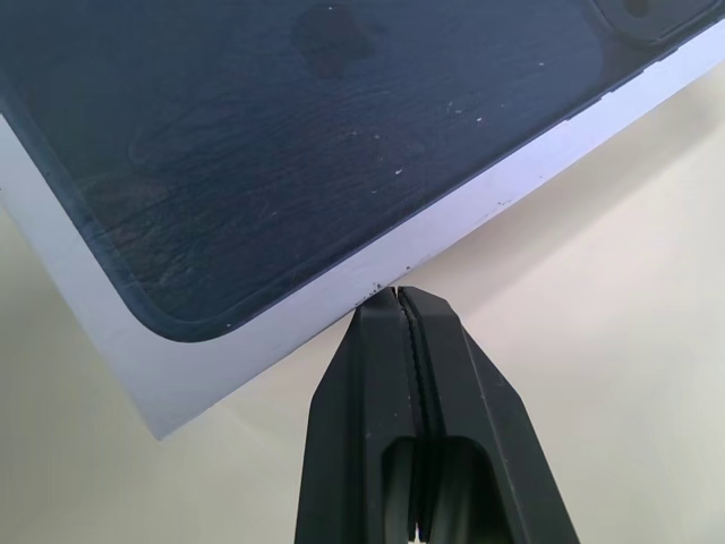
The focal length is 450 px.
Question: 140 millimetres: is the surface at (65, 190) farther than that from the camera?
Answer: No.

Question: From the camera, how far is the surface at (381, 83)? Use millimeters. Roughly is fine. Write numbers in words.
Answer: One hundred millimetres.

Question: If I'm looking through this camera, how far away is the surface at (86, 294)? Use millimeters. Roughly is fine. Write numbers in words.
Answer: Eighty-four millimetres.

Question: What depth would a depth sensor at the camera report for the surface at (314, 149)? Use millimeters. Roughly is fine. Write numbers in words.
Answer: Ninety-five millimetres.

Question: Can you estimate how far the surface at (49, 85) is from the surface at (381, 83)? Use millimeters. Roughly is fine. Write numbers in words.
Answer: Seventy millimetres.

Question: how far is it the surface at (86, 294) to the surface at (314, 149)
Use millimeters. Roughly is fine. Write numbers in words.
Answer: Fifty-three millimetres.

